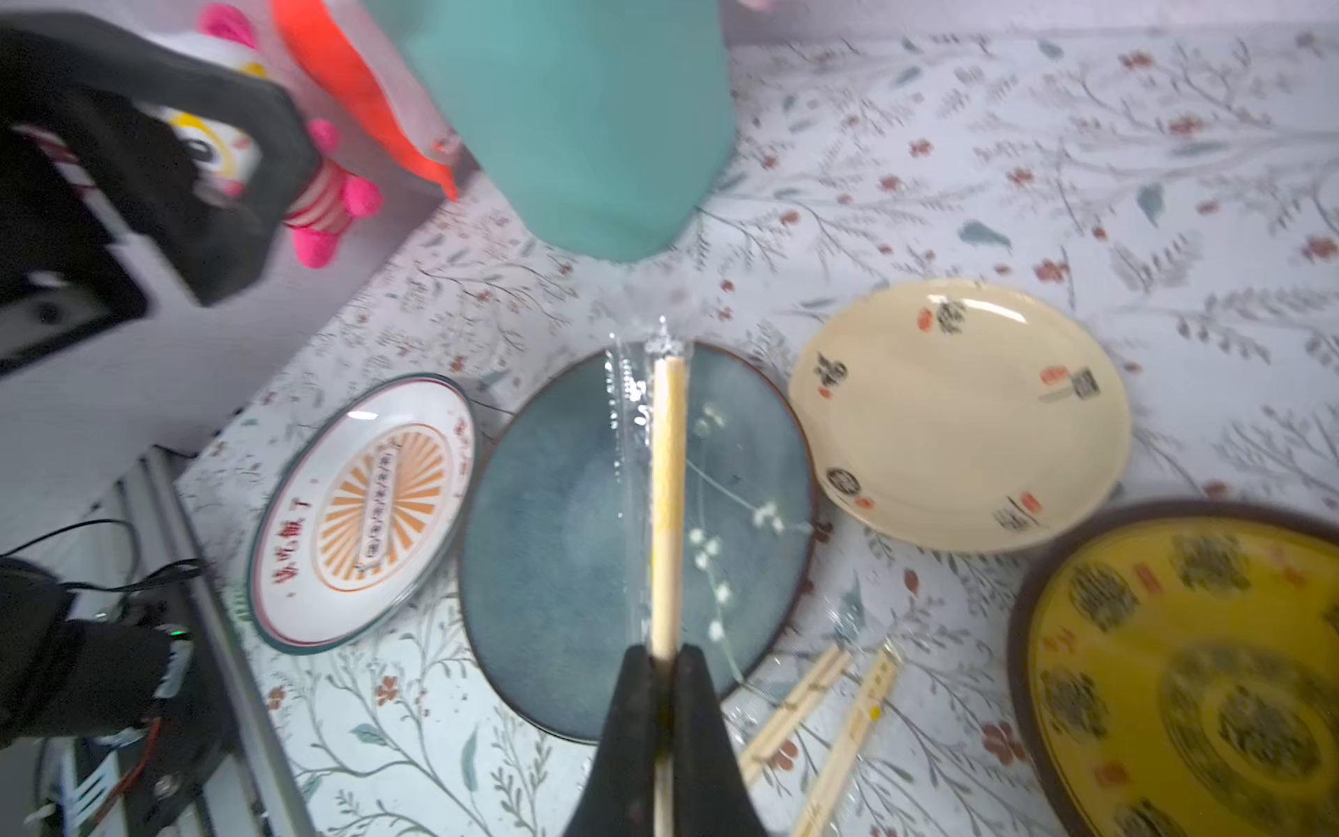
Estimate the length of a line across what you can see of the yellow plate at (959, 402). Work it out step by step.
Real size ≈ 15.1 cm
Edges: (917, 282), (1013, 549)
Size in pixels = sqrt((1013 - 917)^2 + (549 - 282)^2) = 284 px
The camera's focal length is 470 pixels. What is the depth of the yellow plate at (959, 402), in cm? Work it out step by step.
Distance from the camera = focal length * real size / size in pixels = 470 * 15.1 / 284 = 25.0 cm
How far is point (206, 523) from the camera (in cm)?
43.0
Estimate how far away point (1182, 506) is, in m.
0.193
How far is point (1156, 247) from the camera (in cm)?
26.3
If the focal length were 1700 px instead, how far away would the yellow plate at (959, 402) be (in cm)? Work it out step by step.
Distance from the camera = focal length * real size / size in pixels = 1700 * 15.1 / 284 = 90.4 cm
